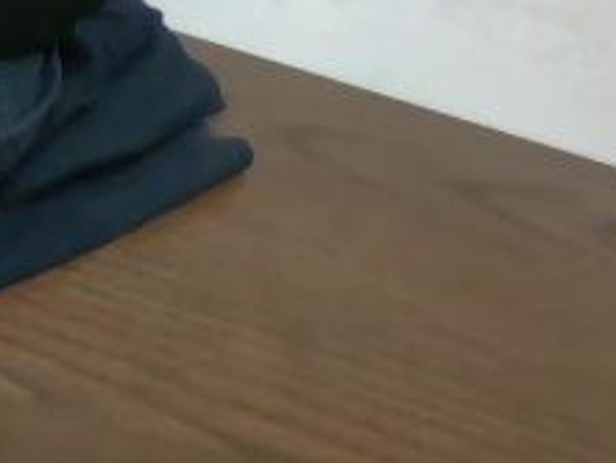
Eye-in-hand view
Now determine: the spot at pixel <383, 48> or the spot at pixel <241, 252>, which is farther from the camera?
Farther: the spot at pixel <383, 48>
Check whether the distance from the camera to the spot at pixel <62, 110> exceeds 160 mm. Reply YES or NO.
YES
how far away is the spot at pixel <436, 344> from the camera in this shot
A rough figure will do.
418 mm from the camera.
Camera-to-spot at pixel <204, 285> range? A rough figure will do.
About 392 mm.
